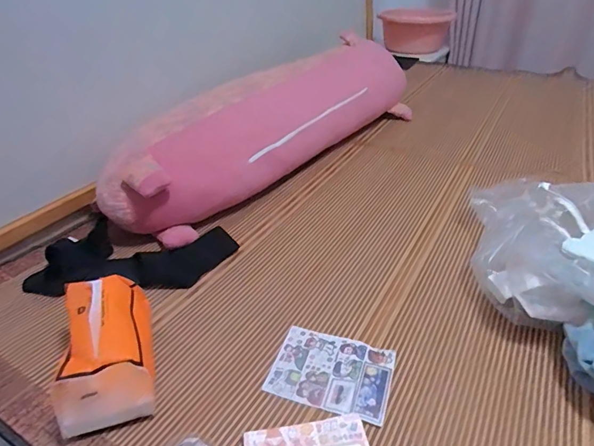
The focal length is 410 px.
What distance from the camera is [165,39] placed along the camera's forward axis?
116.3cm

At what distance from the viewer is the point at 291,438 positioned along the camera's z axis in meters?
0.408

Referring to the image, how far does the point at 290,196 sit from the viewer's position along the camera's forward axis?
0.823m

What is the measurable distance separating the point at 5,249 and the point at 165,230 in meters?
0.255

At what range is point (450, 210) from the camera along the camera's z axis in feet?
2.572

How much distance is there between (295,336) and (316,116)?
20.54 inches

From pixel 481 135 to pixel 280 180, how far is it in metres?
0.572

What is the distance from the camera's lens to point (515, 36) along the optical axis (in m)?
1.835

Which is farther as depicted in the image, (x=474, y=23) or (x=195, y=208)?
(x=474, y=23)

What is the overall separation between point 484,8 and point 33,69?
1.799 meters

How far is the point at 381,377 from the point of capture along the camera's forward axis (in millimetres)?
479

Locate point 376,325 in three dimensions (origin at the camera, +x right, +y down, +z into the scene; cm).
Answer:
(10.7, 13.8, 55.8)

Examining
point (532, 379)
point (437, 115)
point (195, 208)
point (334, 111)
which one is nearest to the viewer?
point (532, 379)

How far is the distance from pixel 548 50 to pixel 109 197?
1937 millimetres

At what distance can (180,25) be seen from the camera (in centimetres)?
119.1

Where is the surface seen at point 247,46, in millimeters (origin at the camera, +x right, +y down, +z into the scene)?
(-176, -635, 1485)

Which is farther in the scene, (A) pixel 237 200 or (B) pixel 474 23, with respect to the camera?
(B) pixel 474 23

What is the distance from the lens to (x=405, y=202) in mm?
811

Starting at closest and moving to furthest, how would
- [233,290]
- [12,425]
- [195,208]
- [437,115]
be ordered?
1. [12,425]
2. [233,290]
3. [195,208]
4. [437,115]

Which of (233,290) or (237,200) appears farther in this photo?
(237,200)

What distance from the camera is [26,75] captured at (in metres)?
0.789

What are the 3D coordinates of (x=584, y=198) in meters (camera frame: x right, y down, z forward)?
(0.427, -0.036, 0.614)

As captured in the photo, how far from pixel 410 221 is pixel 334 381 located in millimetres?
379
